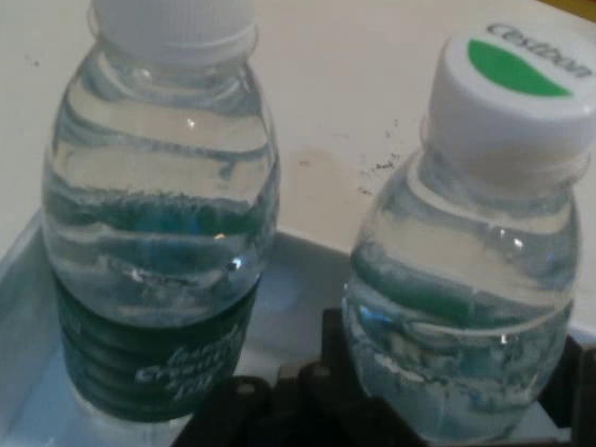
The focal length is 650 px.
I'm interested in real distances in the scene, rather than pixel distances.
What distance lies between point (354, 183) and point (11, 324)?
0.201m

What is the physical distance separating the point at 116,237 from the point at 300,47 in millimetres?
302

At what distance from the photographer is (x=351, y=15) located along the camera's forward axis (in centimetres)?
46.2

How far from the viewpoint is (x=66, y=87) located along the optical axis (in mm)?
355

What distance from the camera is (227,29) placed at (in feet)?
0.398

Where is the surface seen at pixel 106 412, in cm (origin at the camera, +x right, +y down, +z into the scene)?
(-6.1, 6.1, 21.1)

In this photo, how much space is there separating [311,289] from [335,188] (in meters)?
0.117

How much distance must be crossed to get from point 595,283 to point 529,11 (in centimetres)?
27.1

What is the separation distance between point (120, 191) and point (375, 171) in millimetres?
238

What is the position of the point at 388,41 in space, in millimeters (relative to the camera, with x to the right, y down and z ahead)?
(63, -127, 452)

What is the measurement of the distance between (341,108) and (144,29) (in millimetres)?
283

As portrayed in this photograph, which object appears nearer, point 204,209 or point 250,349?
point 204,209

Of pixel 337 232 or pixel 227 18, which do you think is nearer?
pixel 227 18

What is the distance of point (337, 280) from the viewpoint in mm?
236

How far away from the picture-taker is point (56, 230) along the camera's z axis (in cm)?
15.9

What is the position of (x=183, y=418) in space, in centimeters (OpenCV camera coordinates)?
(-3.8, 6.5, 21.7)

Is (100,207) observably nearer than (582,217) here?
Yes

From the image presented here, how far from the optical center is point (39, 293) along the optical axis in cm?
21.3

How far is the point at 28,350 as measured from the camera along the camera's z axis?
0.736 ft

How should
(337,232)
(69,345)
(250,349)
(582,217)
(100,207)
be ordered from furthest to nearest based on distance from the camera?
(582,217) → (337,232) → (250,349) → (69,345) → (100,207)

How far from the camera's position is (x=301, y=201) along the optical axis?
339mm

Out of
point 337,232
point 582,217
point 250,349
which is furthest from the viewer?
point 582,217

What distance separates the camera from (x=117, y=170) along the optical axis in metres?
0.142
